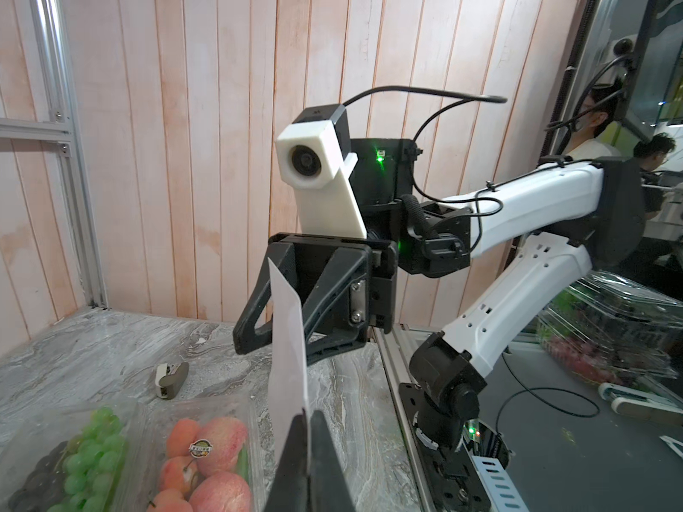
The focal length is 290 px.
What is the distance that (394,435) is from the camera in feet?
1.448

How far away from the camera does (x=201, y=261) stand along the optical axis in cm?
66.6

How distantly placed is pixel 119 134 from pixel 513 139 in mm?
839

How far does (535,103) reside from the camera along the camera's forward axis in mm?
625

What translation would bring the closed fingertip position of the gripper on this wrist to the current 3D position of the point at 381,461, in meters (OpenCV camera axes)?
(0.064, 0.214, 0.307)

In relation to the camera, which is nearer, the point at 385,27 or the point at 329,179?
the point at 329,179

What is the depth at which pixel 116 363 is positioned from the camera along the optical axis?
1.568ft

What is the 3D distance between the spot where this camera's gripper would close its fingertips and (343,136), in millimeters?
153

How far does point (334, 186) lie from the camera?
19.0 centimetres

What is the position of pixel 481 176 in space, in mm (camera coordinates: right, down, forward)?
(294, -158, 659)

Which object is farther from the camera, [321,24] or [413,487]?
[321,24]

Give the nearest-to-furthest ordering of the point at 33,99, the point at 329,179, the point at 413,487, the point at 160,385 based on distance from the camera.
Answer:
the point at 329,179, the point at 413,487, the point at 160,385, the point at 33,99

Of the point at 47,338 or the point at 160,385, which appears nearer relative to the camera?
the point at 160,385

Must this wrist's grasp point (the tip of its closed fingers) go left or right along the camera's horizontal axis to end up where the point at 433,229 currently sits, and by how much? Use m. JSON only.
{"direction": "right", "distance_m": 0.097}

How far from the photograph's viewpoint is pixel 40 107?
0.509m

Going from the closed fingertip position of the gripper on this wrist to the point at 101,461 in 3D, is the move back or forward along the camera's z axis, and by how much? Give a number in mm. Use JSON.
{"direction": "forward", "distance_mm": 179}

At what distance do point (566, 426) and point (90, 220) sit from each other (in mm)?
1023

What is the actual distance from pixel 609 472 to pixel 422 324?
0.374 meters

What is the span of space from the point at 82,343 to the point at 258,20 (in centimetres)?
68.8

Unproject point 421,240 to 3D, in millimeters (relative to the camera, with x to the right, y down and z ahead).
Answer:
(74, -13, 286)

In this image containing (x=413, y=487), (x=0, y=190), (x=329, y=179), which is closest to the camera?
(x=329, y=179)

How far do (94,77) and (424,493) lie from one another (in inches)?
35.45

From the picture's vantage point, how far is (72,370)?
0.448 m

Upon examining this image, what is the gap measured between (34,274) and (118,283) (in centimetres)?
16.5

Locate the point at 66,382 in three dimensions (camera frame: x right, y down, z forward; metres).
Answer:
(-0.459, 0.198, 0.422)

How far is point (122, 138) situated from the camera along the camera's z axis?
0.583m

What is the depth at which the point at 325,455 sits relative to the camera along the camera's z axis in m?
0.072
